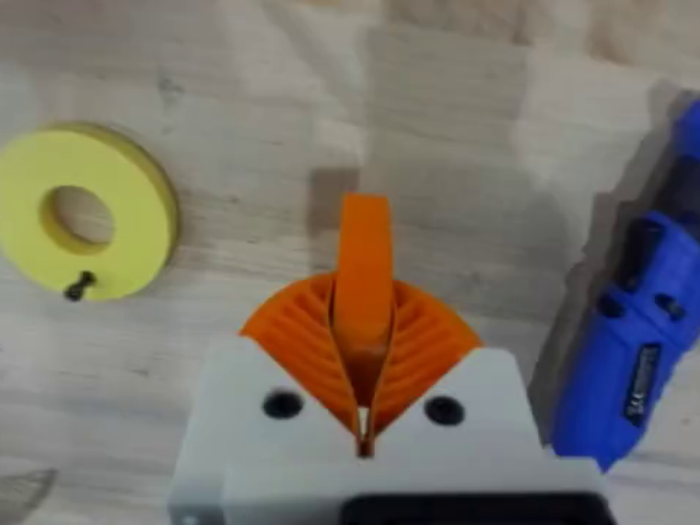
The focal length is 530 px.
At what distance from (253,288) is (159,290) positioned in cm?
5.1

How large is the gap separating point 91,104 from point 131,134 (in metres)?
0.022

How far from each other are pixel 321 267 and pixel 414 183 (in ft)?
0.219

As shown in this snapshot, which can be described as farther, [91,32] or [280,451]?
[91,32]

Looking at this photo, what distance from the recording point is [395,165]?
25.8 cm

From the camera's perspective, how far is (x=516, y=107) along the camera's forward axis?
0.245m

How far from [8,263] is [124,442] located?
13.6 cm

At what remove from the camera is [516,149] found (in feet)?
0.836

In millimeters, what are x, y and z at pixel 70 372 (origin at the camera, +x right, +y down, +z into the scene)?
(-167, 66, 318)

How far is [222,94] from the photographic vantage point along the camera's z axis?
24.1 cm

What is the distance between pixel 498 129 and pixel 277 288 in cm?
13.9

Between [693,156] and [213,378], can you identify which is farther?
[693,156]

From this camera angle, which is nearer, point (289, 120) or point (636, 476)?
point (289, 120)

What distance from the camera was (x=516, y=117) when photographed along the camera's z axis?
247 millimetres

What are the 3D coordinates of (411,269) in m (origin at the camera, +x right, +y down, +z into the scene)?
(0.033, 0.003, 0.285)

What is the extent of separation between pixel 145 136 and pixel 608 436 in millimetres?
280

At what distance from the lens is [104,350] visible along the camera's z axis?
0.311m

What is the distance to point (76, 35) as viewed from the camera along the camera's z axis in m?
0.228

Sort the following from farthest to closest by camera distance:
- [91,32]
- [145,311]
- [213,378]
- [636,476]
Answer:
[636,476], [145,311], [91,32], [213,378]

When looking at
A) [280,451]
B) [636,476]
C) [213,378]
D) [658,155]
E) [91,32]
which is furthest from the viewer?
[636,476]

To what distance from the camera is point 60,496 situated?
0.366 meters

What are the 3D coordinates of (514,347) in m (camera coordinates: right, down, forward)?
(0.095, 0.049, 0.310)

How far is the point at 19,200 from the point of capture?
9.86 inches
